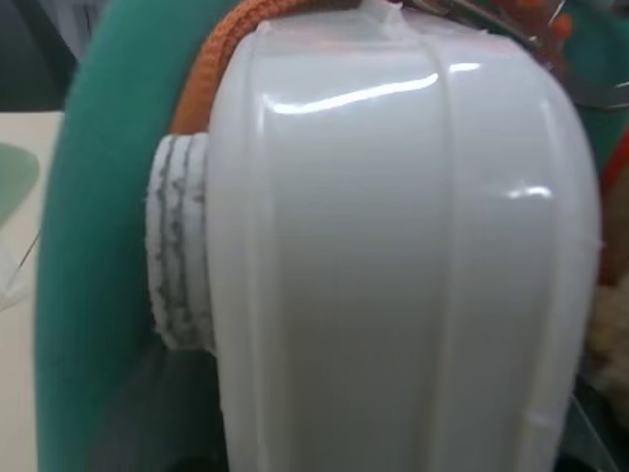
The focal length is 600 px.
What distance separates the orange zipper @ column 273, row 2 from the camera? No need to be exact. Reply in plain English.
Answer:
It's about 8cm away.
What's the camera depth reading for the white box @ column 401, row 318? No need to be exact. Reply in plain English.
Answer:
I'd say 6cm.
How far away from the viewer does the spot at pixel column 587, row 432 sit? No need to be exact. Reply in plain English.
Answer:
Depth: 7cm.
Could you work out the distance between the white box @ column 401, row 318 and the orange zipper @ column 273, row 2? No need to be exact. Reply in plain English.
Answer:
About 5cm, straight-line.
How much distance lies between the spot at pixel column 601, row 49 and the spot at pixel column 83, row 172, point to point? No need to be exact. Reply in plain English.
Answer:
Estimated: 8cm.
Find how much deeper the spot at pixel column 601, row 49 is than the spot at pixel column 156, row 407 in this image. No need to be exact. Reply in plain English.
Answer:
It's 3cm deeper.
What's farther from the viewpoint: the spot at pixel column 350, row 272 or the spot at pixel column 181, row 86? Reply in plain English.
Answer:
The spot at pixel column 181, row 86 is the more distant one.
Straight-line distance, the spot at pixel column 139, row 61 to the spot at pixel column 156, row 407? No need to be exact. Reply in plain English.
Answer:
I'd say 5cm.
